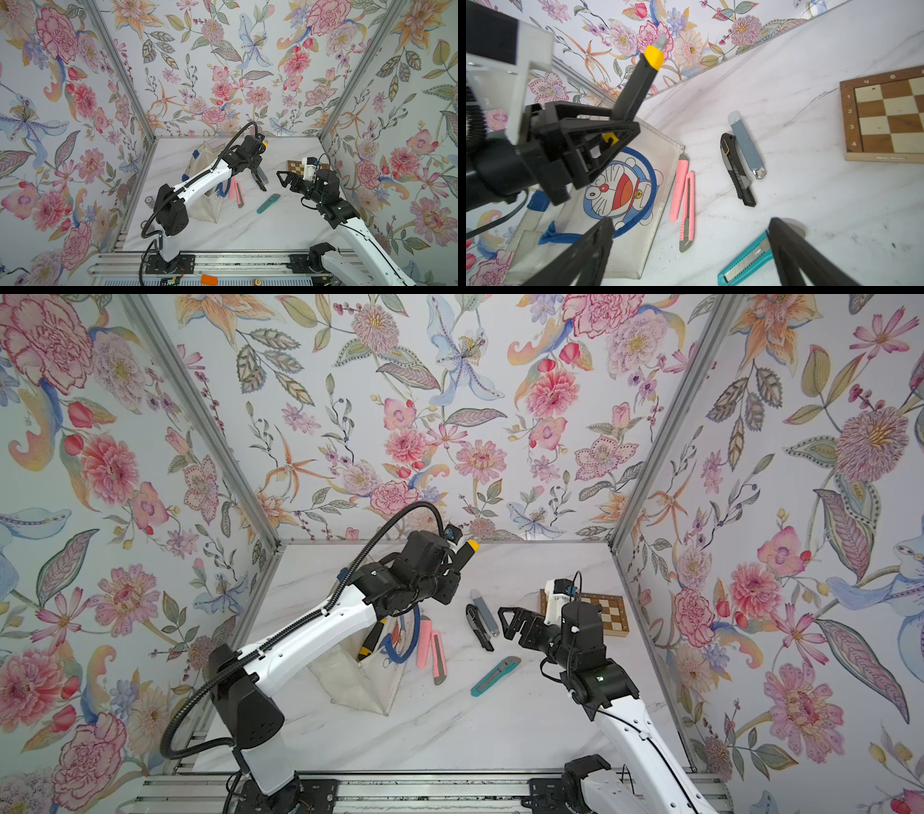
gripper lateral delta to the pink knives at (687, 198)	left: 0.6 cm
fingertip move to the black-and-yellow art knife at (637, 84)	left: 6.2 cm; up: 5.6 cm; forward: 12.7 cm
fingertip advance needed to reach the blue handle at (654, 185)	21.7 cm
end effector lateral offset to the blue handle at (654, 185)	left: 8.4 cm
